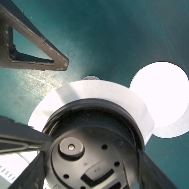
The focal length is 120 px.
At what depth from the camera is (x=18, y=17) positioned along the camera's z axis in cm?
10.0

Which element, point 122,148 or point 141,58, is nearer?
point 122,148

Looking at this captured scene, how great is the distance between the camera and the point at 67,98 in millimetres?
109

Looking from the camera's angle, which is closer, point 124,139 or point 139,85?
point 124,139

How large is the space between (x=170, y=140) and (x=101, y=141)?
0.30 meters

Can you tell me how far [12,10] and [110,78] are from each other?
0.664 ft

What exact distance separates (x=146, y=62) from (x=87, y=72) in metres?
0.12

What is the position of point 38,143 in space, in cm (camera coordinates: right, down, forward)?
(-3.8, 3.0, 8.2)

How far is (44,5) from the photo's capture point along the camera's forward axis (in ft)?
0.75

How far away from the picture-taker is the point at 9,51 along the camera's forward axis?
118 millimetres

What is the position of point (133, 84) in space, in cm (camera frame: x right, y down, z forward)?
(8.3, -2.0, 27.2)

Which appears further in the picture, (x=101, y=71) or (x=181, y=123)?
(x=181, y=123)

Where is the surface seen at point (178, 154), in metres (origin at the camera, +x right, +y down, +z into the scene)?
(0.211, 0.142, 0.328)

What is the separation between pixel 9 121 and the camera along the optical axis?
76 millimetres

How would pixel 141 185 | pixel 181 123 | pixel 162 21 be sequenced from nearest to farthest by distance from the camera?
pixel 141 185 < pixel 162 21 < pixel 181 123

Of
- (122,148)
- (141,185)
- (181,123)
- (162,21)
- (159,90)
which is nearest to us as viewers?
(141,185)

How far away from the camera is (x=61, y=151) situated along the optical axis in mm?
93

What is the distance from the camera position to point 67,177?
0.10 m

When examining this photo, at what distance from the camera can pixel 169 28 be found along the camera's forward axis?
0.817 feet

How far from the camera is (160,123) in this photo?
0.984ft

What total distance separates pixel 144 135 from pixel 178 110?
220 millimetres

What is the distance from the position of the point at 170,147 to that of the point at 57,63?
0.33m
